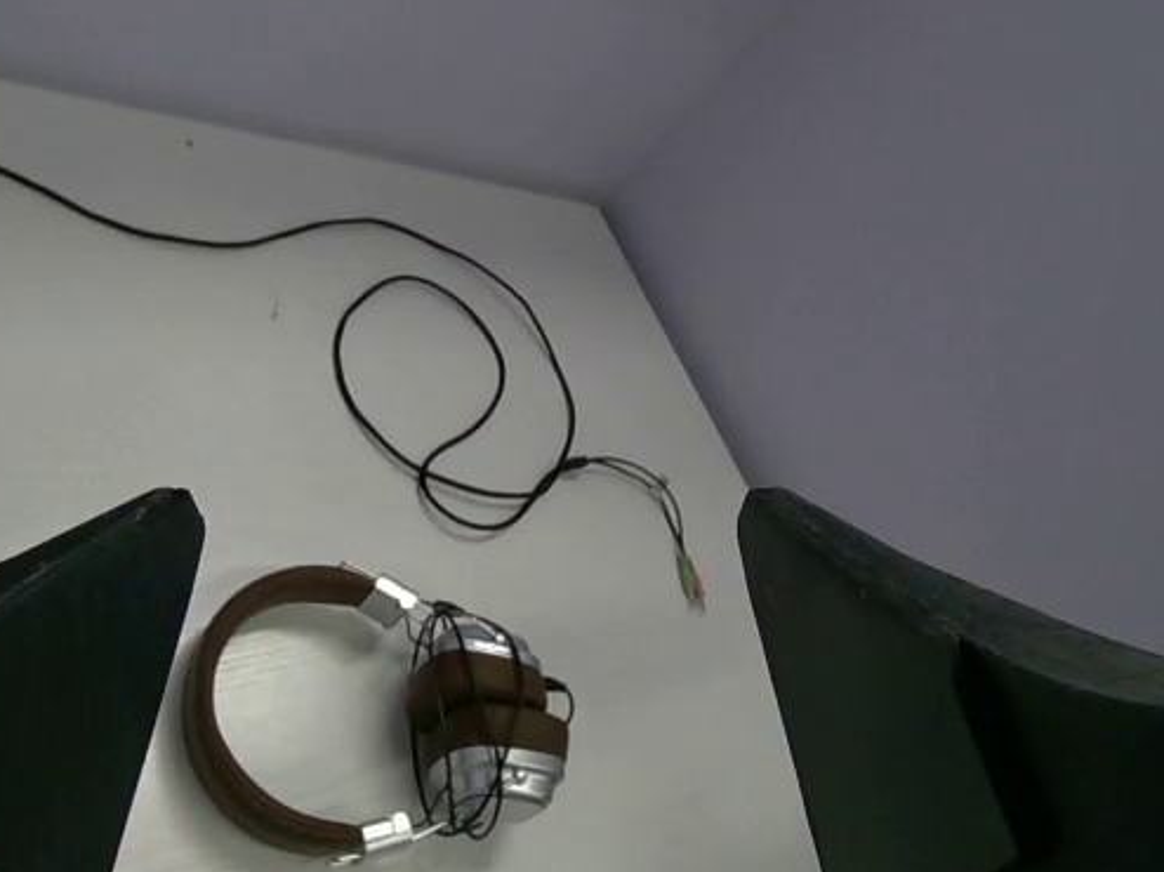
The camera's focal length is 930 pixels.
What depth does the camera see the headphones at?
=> 474 millimetres
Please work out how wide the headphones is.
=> 203 millimetres
